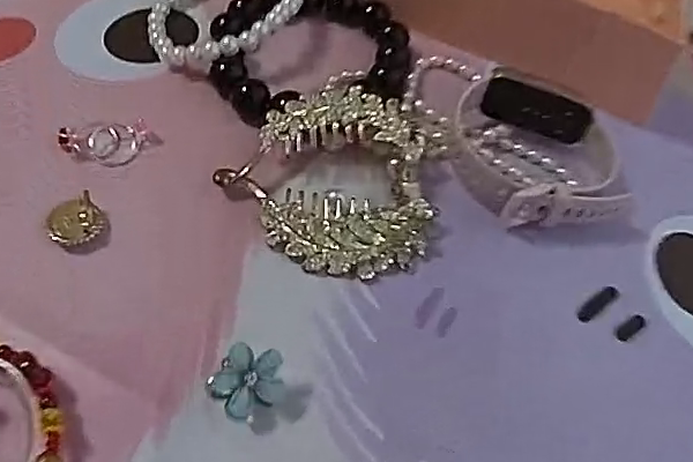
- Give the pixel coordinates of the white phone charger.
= White phone charger not found
- Tell me the distance between the camera and the pink watch. Give it in cm. Digits only.
= 25.5
- At which pixel can you see the gold pendant, and how far away, in cm?
= (x=77, y=218), 23.2 centimetres
- Where in the image can you see the blue flower clip?
= (x=251, y=384)
